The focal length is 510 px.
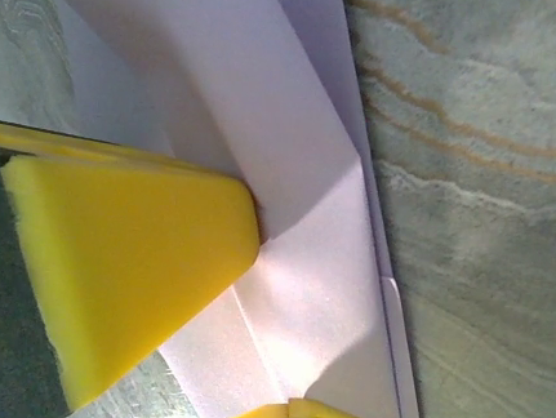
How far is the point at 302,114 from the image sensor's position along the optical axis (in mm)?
77

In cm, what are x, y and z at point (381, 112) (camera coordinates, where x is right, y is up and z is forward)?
(1.4, 1.3, 6.9)

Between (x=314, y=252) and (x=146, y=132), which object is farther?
(x=146, y=132)

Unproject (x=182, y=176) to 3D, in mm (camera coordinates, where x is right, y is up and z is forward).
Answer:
(-14, 5, 77)

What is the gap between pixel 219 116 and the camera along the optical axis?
92 millimetres

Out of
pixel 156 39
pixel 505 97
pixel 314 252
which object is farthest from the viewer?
pixel 156 39

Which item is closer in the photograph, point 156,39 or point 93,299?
point 93,299

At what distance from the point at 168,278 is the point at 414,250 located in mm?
36

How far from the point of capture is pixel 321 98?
0.074 meters

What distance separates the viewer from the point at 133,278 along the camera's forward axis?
0.233 feet

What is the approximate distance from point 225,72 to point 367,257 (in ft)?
0.133

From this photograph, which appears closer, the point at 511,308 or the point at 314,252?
the point at 511,308

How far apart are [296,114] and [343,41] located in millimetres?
13

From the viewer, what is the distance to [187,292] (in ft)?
0.255

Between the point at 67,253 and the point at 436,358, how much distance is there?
0.169ft

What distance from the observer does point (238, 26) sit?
3.30 inches

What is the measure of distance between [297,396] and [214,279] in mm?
30

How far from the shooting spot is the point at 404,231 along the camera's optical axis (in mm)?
69

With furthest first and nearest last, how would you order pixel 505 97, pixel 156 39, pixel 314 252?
pixel 156 39 → pixel 314 252 → pixel 505 97

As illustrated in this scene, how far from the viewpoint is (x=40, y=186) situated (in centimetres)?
6.3

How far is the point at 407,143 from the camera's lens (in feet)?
0.217

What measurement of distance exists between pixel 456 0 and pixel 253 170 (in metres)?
0.042

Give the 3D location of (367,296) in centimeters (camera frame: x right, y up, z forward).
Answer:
(1.3, -1.3, 7.5)
